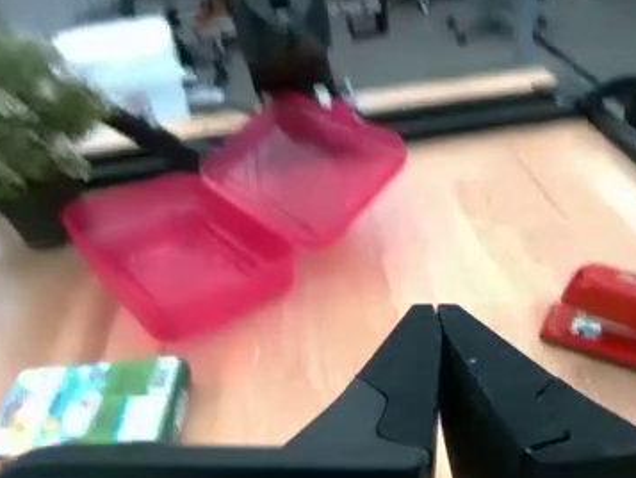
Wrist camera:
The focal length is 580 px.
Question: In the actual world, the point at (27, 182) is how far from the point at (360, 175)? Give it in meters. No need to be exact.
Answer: 0.30 meters.

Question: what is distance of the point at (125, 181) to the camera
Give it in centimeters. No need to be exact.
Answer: 71 centimeters.

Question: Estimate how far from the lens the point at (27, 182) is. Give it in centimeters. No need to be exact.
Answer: 55 centimeters.

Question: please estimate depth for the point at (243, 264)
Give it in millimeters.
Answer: 546 millimeters.

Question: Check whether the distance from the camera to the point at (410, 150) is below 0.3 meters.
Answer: Nope.

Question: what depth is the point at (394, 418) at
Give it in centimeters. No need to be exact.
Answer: 6 centimeters.

